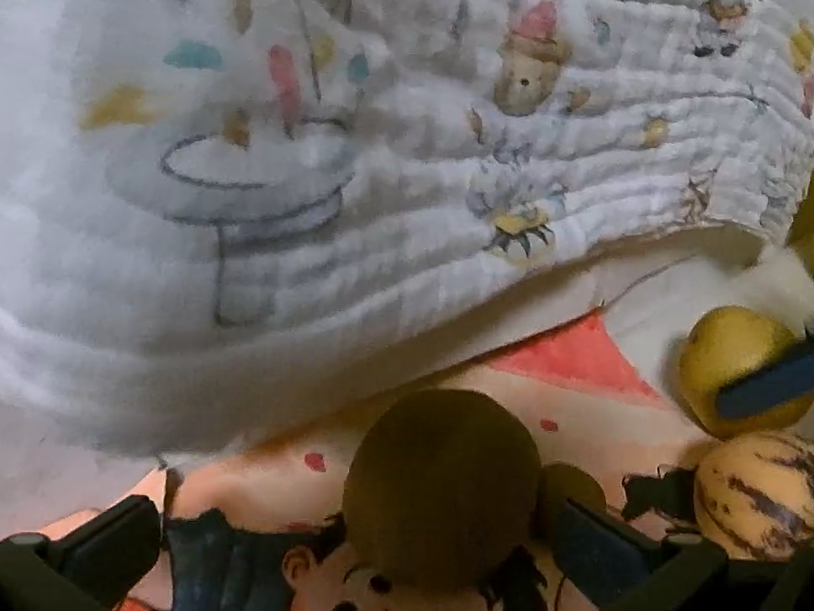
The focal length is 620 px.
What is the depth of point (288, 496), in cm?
20.5
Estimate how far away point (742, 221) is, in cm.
26.3
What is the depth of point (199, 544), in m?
0.188
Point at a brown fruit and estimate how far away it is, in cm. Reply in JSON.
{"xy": [445, 475], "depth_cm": 16.9}
